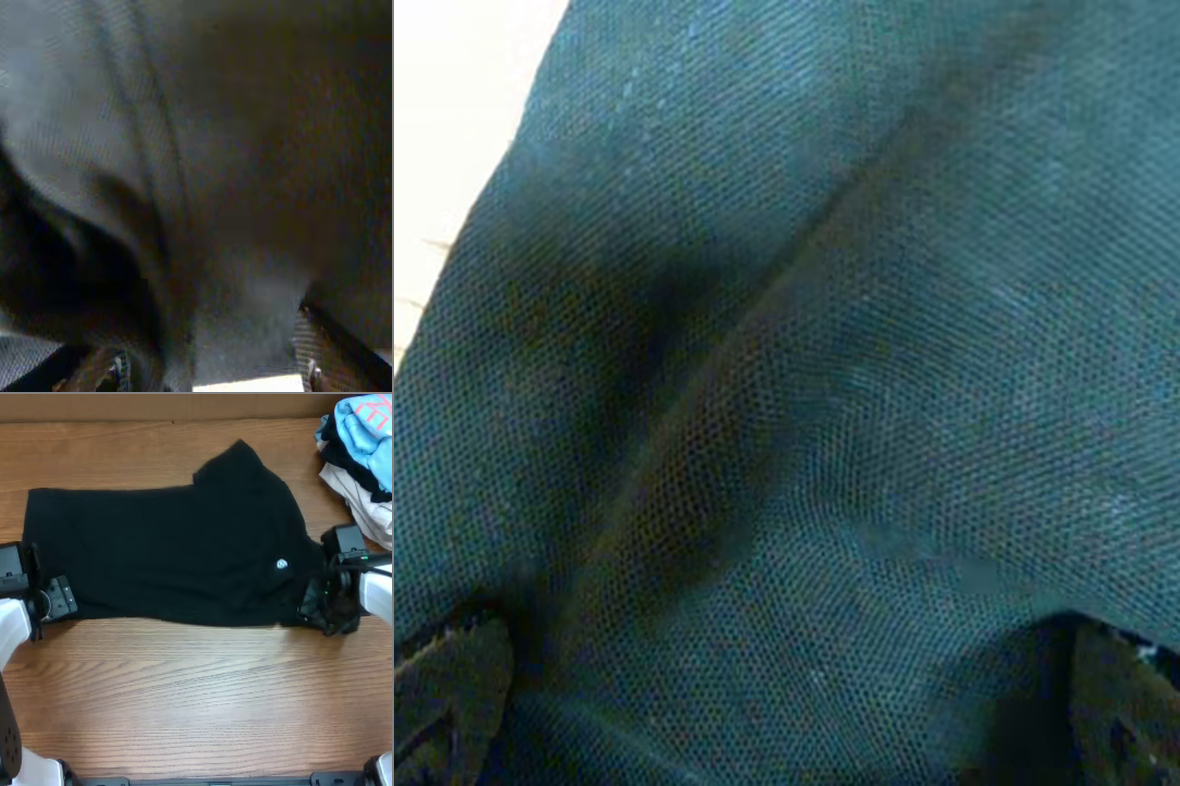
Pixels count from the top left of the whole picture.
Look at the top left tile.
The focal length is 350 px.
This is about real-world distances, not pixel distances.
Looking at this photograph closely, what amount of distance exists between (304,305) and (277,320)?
1.7cm

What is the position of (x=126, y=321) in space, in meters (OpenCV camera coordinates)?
(-0.018, 0.032, 0.091)

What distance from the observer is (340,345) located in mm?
67

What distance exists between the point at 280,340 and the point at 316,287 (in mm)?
21

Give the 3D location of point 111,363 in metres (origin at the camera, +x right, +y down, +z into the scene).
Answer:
(-0.019, 0.038, 0.080)

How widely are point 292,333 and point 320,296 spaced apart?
15 millimetres

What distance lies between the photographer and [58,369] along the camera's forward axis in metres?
0.061

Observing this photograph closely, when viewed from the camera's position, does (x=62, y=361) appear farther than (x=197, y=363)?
No

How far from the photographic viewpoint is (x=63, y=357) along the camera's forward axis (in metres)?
0.065

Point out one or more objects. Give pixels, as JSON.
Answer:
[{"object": "shirt", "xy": [196, 129]}]

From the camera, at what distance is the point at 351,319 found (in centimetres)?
10.1

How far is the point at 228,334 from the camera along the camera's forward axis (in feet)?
0.349

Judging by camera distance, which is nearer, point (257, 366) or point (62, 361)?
point (62, 361)

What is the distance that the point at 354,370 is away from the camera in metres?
0.059

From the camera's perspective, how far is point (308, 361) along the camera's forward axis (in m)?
0.085

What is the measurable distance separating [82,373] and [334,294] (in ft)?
0.228

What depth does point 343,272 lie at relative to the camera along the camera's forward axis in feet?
0.317
